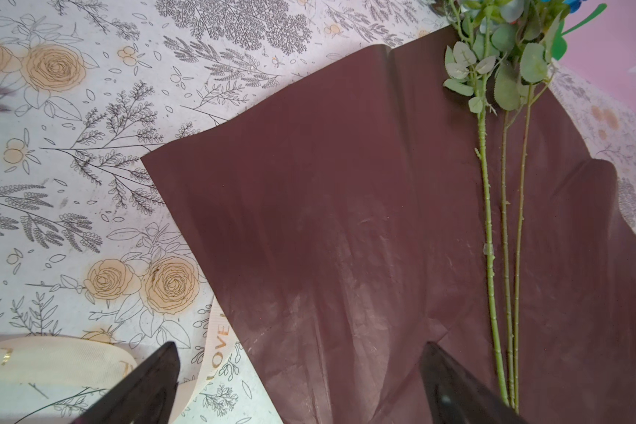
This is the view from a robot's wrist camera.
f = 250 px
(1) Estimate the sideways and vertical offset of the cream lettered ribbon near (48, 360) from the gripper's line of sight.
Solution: left: 15.9 centimeters; down: 5.9 centimeters
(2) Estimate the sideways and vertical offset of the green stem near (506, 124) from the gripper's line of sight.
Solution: right: 28.4 centimeters; up: 3.9 centimeters
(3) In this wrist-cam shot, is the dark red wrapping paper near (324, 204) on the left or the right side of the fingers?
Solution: right
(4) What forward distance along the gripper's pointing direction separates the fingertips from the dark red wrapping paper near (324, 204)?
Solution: 15.0 centimeters
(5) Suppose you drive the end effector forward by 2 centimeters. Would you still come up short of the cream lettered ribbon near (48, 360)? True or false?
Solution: true
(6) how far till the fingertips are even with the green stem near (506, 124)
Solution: 28.6 centimeters
